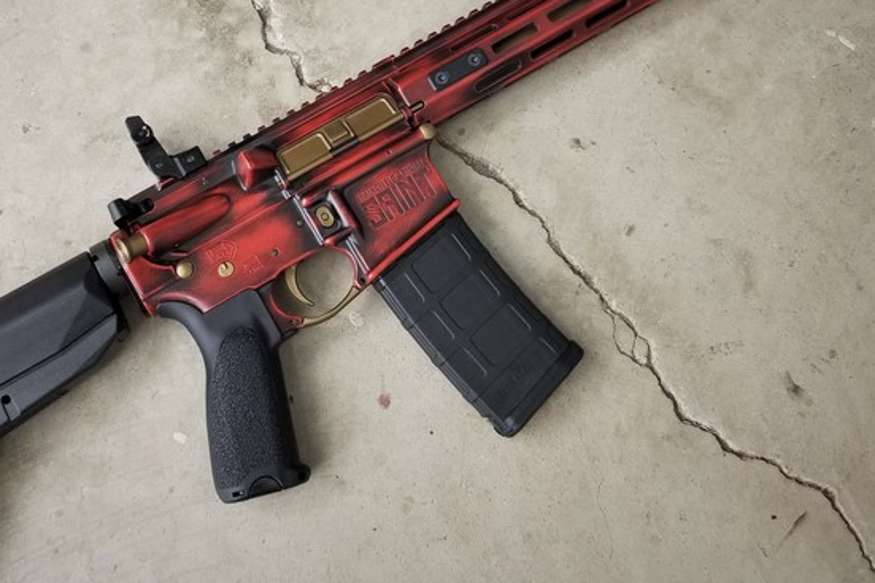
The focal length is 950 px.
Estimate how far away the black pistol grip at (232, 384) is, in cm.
54.5
